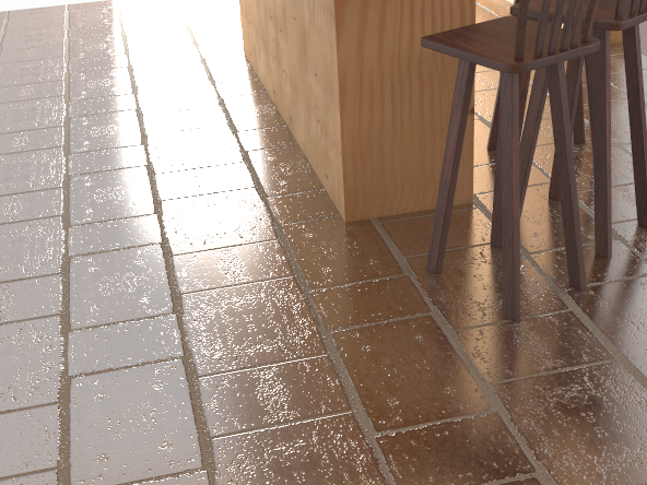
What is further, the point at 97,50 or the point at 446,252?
the point at 97,50

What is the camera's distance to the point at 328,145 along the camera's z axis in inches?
155

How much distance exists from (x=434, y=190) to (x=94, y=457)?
1.80 meters

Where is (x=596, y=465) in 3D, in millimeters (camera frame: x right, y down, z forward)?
(702, 575, 2505)

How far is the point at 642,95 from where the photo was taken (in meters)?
3.44

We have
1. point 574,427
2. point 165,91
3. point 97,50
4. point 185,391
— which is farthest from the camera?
point 97,50

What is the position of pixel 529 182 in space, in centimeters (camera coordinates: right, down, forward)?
(87, -25, 407)

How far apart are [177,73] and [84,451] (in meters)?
3.43

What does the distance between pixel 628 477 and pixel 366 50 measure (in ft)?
5.90

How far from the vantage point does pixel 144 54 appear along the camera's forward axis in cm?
613

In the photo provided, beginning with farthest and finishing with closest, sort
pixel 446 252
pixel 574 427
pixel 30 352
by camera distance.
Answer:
pixel 446 252, pixel 30 352, pixel 574 427

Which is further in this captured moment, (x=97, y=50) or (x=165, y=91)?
(x=97, y=50)

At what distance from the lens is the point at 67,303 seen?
3.40m

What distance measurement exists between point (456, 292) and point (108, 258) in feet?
4.34

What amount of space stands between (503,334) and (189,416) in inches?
39.8

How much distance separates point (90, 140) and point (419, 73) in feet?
6.31

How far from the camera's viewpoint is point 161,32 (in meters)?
6.58

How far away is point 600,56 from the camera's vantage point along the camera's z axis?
3237mm

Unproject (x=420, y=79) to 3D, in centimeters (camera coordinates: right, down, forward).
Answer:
(36, -62, 364)

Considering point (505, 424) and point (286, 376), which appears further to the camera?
point (286, 376)

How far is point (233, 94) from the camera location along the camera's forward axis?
209 inches

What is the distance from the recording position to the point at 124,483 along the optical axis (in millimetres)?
2549

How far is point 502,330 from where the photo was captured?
3088 mm
